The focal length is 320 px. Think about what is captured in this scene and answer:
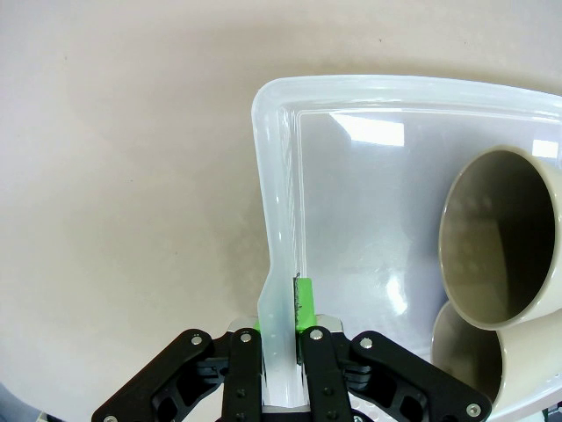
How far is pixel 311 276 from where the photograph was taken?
194 millimetres

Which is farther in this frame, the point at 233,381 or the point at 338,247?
the point at 338,247

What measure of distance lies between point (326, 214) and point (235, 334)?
90 millimetres

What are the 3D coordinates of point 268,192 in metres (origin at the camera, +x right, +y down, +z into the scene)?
(-0.005, -0.010, 0.138)

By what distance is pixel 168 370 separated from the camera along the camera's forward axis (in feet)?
0.295

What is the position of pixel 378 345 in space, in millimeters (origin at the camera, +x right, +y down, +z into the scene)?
(33, 44, 99)

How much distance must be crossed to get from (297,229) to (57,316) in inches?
9.03

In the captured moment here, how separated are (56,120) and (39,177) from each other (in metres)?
0.045

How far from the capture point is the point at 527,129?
15.2 cm

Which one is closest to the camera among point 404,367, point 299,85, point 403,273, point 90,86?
point 404,367

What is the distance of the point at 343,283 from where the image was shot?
0.191 metres

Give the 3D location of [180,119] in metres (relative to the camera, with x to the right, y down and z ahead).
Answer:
(-0.054, -0.052, 0.162)

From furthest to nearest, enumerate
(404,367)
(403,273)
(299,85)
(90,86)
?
1. (403,273)
2. (90,86)
3. (299,85)
4. (404,367)

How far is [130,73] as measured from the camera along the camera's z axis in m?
0.151

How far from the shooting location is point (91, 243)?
193 mm

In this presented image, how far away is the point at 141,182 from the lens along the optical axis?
0.576 ft

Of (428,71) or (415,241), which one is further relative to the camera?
(415,241)

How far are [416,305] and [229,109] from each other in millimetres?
169

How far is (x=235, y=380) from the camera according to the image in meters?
0.089

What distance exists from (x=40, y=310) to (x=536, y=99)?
0.411 metres

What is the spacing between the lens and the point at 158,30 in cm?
14.2

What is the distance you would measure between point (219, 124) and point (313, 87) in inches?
2.20

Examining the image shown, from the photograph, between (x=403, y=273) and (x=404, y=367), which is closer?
(x=404, y=367)
